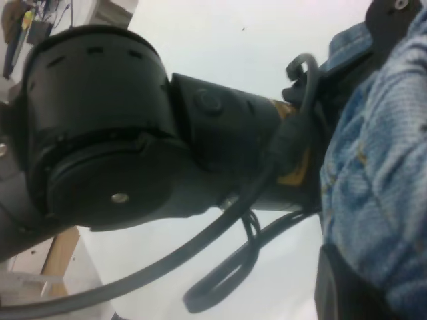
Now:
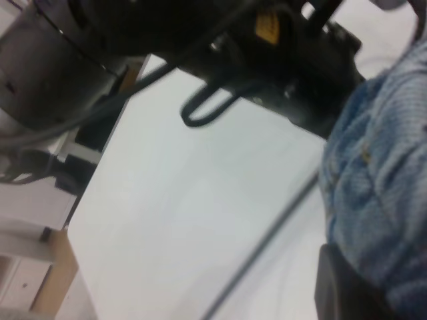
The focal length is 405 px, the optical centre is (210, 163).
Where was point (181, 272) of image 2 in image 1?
[170, 223]
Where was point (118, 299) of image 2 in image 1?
[114, 252]
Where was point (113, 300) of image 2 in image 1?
[110, 254]
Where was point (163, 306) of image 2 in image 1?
[154, 255]
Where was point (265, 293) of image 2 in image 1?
[244, 234]
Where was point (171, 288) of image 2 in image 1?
[162, 238]
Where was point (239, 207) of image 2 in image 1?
hidden
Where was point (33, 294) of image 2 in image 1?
[42, 259]
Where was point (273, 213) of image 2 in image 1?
hidden
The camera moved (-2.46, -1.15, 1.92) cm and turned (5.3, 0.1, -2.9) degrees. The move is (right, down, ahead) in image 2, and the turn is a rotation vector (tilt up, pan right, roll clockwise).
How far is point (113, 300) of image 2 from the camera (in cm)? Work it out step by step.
Same point in image 1: (110, 254)
Lens distortion: small
With the camera's turn undone = (110, 254) rotated by (-5.3, -0.1, 2.9) degrees = (101, 289)
Parallax in x = 101 - 113 = -12 px
Pixels from centre = 101 - 210 = -109 px
Depth = (focal length * move right - pixels from centre * move ahead) / parallax = (405 * (-2.46) - (-109) * 1.92) / (-12) = (-996.3 - (-209.28)) / (-12) = -787.02 / (-12) = 65.6 cm
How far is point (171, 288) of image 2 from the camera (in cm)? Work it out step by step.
Same point in image 1: (162, 238)
Lens distortion: small
With the camera's turn undone = (162, 238) rotated by (-5.3, -0.1, 2.9) degrees = (155, 275)
Parallax in x = 155 - 171 = -16 px
Pixels from centre = 155 - 210 = -55 px
Depth = (focal length * move right - pixels from centre * move ahead) / parallax = (405 * (-2.46) - (-55) * 1.92) / (-16) = (-996.3 - (-105.6)) / (-16) = -890.7 / (-16) = 55.7 cm
